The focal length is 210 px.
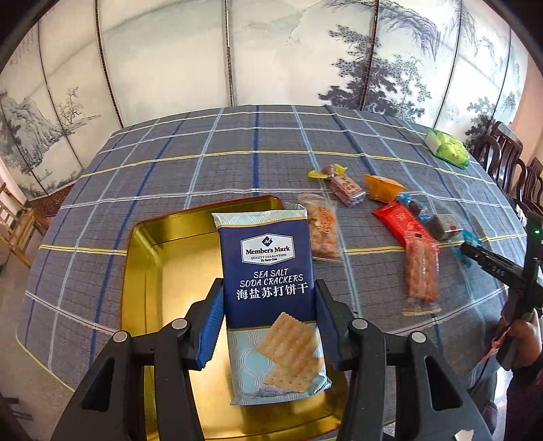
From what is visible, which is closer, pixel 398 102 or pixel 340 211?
pixel 340 211

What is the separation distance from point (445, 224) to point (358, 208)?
0.15m

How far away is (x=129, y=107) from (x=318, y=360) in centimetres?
95.0

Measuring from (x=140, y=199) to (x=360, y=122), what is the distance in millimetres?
567

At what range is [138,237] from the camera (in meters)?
0.21

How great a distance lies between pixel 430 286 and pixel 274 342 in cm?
20.7

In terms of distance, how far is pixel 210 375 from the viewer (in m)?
0.16

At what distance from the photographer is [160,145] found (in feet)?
1.33

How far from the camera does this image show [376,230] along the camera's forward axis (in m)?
0.26

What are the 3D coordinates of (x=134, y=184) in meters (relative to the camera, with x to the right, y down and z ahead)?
(-0.253, -0.086, 0.323)

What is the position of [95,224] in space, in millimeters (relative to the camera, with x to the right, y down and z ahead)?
(-302, -12, 267)

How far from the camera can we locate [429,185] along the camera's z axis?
33.4 centimetres

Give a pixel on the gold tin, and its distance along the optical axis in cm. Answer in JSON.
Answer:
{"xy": [143, 271], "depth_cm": 20.5}

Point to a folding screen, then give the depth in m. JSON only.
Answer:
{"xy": [272, 51], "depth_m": 0.500}

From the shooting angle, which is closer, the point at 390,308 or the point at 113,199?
the point at 390,308

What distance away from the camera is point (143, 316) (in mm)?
179

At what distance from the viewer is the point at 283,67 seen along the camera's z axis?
0.55m

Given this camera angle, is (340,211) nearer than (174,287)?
No

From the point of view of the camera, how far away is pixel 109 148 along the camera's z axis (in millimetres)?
438

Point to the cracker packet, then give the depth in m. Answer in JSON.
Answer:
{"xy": [272, 299], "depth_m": 0.106}
